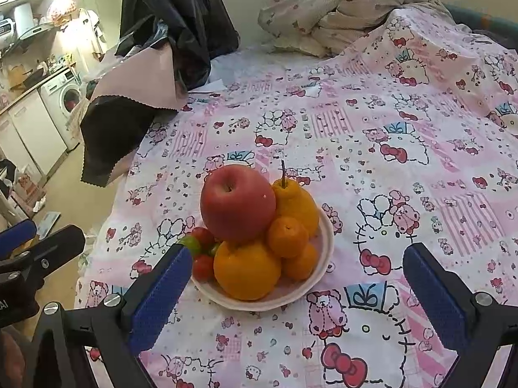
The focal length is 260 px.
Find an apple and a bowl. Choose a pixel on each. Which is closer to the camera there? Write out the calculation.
Apple: at (236, 197), depth: about 24.0 cm
Bowl: at (287, 291), depth: about 27.6 cm
Comparison: 24.0 < 27.6
Answer: apple
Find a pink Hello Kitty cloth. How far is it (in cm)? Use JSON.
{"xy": [429, 135], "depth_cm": 46.7}
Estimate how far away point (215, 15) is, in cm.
119.2
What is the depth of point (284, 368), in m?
0.211
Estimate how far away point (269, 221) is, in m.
0.266
